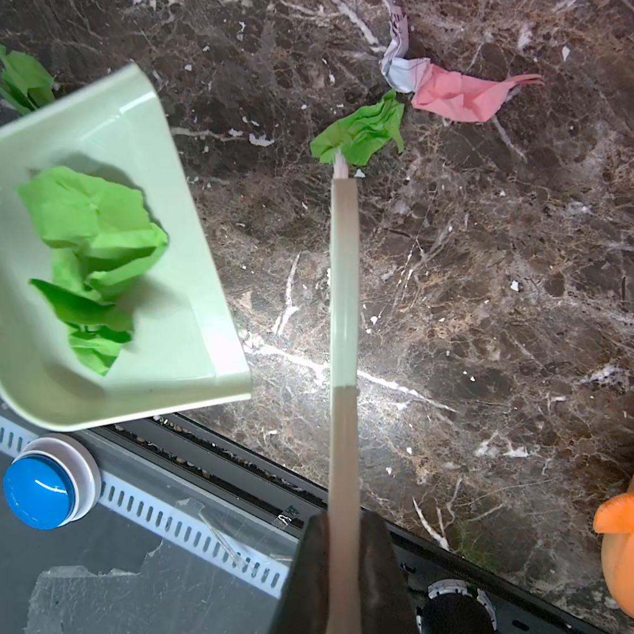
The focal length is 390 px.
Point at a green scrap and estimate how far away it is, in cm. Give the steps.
Location: (369, 129)
Endpoints: (323, 163), (402, 117)
Size in pixels = sqrt((402 - 323)^2 + (163 - 117)^2) = 91 px
True size ≈ 6.7 cm
Depth = focal length * true size / size in pixels = 390 * 6.7 / 91 = 28.7 cm
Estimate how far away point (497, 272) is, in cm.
31.0
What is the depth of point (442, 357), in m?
0.328
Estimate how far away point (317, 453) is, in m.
0.361
